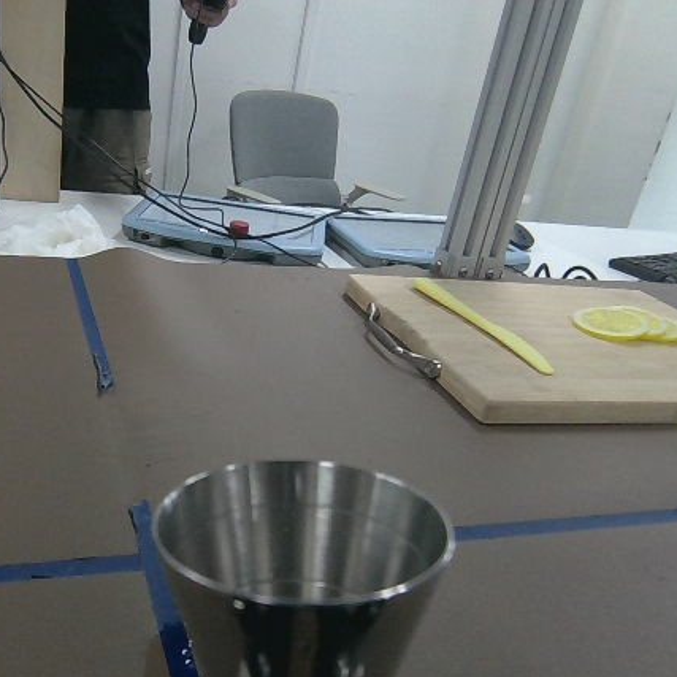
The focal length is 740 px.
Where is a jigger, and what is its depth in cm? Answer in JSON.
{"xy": [292, 641], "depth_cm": 16.3}
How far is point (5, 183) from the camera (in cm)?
117.5
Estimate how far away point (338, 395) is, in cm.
48.3
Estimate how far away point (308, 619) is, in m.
0.16
